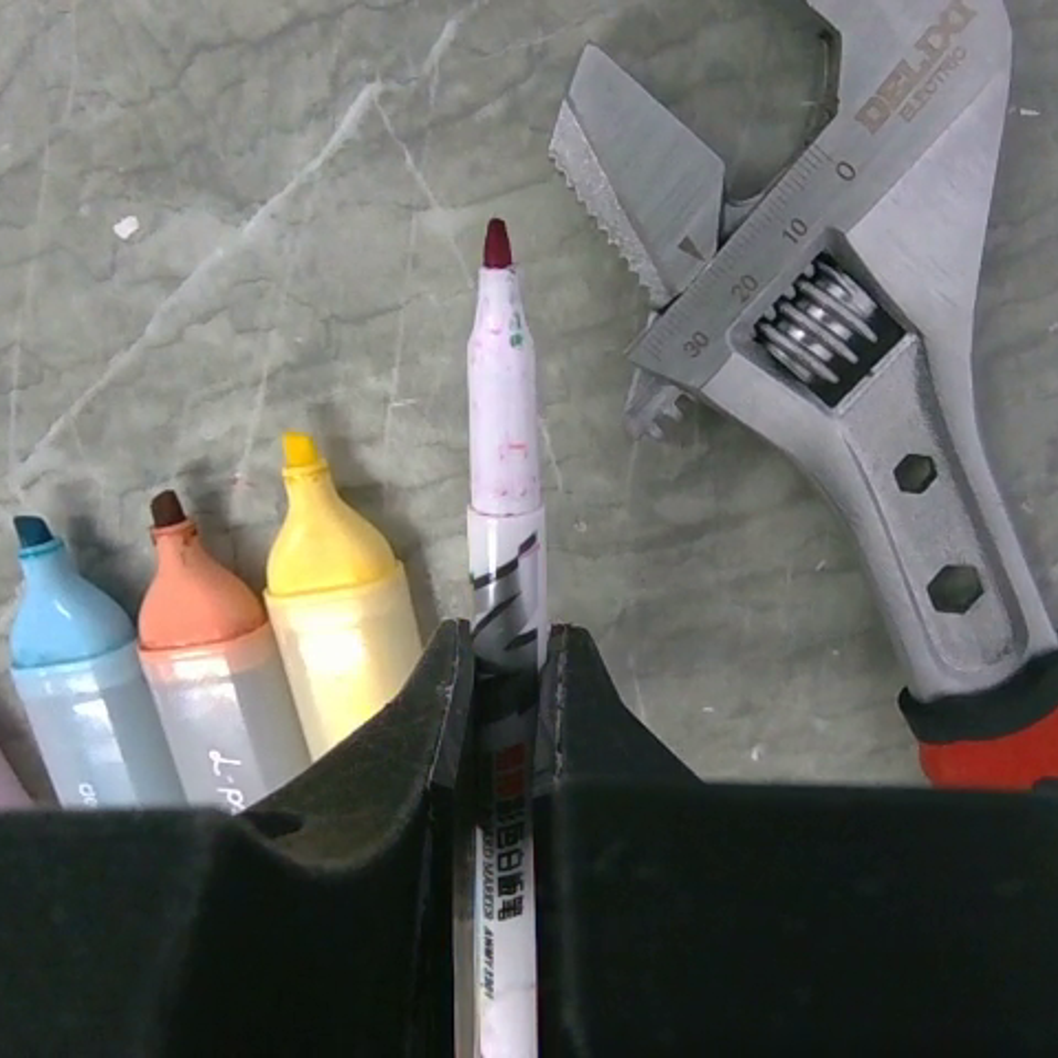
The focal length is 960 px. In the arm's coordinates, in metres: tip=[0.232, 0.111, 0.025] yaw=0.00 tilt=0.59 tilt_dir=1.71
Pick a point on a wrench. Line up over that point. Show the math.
Wrench: at (810, 285)
Going straight down, the gripper lands at: (541, 600)
Offset right in the picture ≈ 0.040 m
Offset up in the picture ≈ 0.054 m
Picture right, in the arm's axes = (cos(yaw), sin(yaw)) = (cos(0.00), sin(0.00)) = (1.000, 0.000)
Picture up, in the arm's axes = (-sin(yaw), cos(yaw)) = (0.000, 1.000)
Move = offset right × picture right + offset up × picture up = 0.040 × (1.000, 0.000) + 0.054 × (0.000, 1.000) = (0.040, 0.054) m
Goal = tip + move = (0.232, 0.111) + (0.040, 0.054) = (0.272, 0.165) m
Distance to move = √(0.040² + 0.054²) = 0.067 m
Lined up to begin with (within 0.02 m)? 0.067 ≥ 0.02, so no
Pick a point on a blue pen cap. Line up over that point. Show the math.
Blue pen cap: at (76, 627)
Going straight down, the gripper lands at: (541, 600)
Offset right in the picture ≈ -0.078 m
Offset up in the picture ≈ -0.002 m
Picture right, in the arm's axes = (cos(yaw), sin(yaw)) = (cos(0.00), sin(0.00)) = (1.000, 0.000)
Picture up, in the arm's axes = (-sin(yaw), cos(yaw)) = (0.000, 1.000)
Move = offset right × picture right + offset up × picture up = -0.078 × (1.000, 0.000) + (-0.002) × (0.000, 1.000) = (-0.078, -0.002) m
Goal = tip + move = (0.232, 0.111) + (-0.078, -0.002) = (0.154, 0.109) m
Distance to move = √((-0.078)² + (-0.002)²) = 0.078 m
Lined up to begin with (within 0.02 m)? 0.078 ≥ 0.02, so no
